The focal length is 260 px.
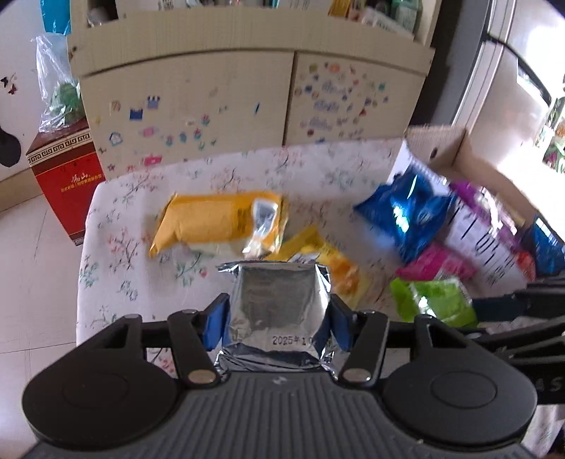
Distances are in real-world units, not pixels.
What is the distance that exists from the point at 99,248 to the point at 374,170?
37.1 cm

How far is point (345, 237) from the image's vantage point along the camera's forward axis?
26.3 centimetres

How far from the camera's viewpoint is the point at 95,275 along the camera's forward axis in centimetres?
20.4

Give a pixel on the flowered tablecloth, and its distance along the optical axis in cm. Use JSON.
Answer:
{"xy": [117, 247], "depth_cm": 22.9}

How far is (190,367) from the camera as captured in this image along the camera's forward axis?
0.208ft

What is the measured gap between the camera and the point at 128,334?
75 millimetres

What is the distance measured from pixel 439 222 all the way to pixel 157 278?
271 millimetres

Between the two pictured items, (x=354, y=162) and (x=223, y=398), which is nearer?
(x=223, y=398)

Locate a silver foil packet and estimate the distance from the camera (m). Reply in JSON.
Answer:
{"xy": [279, 304], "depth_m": 0.124}

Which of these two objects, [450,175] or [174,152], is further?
[450,175]

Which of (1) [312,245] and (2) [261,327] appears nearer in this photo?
(2) [261,327]

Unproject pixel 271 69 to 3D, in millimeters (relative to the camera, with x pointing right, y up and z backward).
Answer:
(-9, 208, -281)

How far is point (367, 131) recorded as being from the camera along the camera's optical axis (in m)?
0.42

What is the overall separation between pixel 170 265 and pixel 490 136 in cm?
61.6

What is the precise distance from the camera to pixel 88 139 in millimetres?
387

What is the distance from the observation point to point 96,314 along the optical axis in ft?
0.59

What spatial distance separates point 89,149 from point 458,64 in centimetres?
74.7

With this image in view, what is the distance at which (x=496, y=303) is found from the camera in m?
0.13

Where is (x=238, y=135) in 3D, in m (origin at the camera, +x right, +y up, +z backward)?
(-0.055, 0.139, -0.338)

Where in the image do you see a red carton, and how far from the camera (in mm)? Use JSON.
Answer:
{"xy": [67, 170], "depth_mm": 399}
